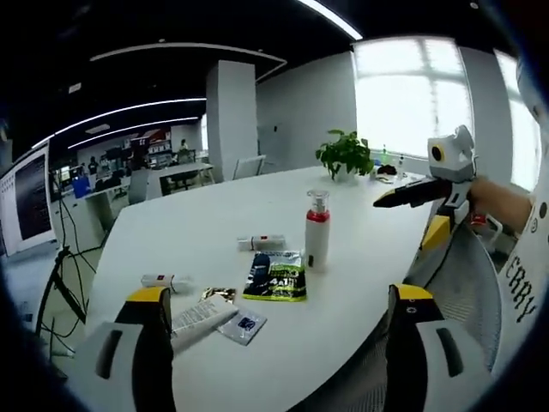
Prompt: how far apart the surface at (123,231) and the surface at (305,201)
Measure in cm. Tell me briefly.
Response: Approximately 80.6 cm.

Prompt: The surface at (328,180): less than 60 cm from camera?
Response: no

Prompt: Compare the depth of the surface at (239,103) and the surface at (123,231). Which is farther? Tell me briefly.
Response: It would be the surface at (239,103).

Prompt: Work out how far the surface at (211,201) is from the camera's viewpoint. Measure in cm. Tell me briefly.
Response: I'd estimate 84.3 cm.

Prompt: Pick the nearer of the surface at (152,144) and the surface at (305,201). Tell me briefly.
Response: I'd say the surface at (305,201).

